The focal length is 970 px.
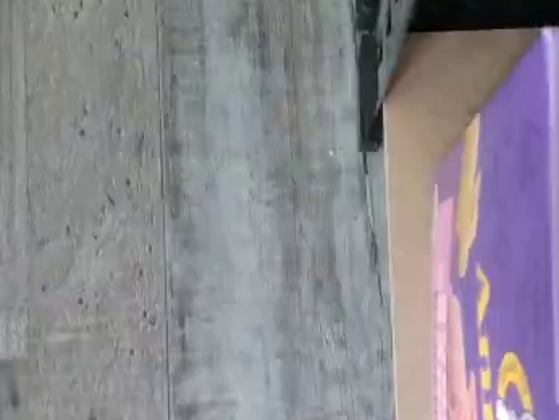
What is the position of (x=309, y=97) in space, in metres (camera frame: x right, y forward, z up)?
(0.013, 0.425, 0.049)

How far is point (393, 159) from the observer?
34.8 cm

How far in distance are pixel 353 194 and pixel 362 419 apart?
9.5cm

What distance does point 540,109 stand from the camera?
152 mm

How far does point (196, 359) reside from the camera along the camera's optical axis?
41.4 centimetres

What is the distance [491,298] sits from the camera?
191mm

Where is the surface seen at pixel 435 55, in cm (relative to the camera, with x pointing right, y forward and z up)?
(5.7, 35.0, 5.6)

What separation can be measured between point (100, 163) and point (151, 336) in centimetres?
7.6

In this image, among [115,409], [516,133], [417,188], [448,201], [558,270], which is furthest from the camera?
[115,409]

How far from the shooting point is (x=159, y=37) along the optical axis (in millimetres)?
429

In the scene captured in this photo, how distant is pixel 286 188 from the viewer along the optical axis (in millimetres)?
421

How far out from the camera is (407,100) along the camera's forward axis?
1.147ft

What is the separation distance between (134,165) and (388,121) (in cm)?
12.5

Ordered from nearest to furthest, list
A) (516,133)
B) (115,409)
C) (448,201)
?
(516,133)
(448,201)
(115,409)

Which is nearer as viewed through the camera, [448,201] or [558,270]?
[558,270]

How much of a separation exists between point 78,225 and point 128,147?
39 mm

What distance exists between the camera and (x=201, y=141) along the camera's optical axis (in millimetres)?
424

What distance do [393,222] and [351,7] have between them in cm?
12.6

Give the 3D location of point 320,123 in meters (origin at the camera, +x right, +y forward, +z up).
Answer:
(0.018, 0.424, 0.038)

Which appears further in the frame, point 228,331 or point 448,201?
point 228,331

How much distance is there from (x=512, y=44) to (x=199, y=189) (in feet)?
0.487

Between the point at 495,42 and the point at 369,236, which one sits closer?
the point at 495,42

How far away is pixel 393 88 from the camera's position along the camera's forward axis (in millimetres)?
350
